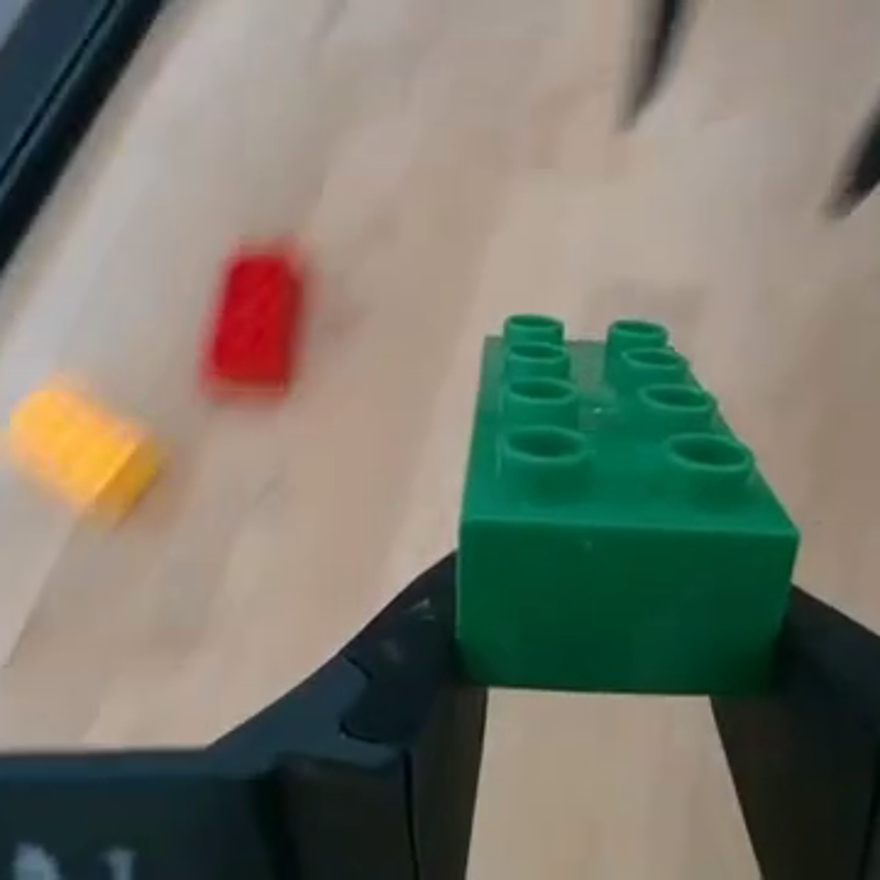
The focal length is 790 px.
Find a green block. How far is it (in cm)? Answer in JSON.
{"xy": [629, 512], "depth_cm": 7.4}
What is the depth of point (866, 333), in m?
0.290
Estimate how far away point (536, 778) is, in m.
0.251
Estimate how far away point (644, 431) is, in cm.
9.1
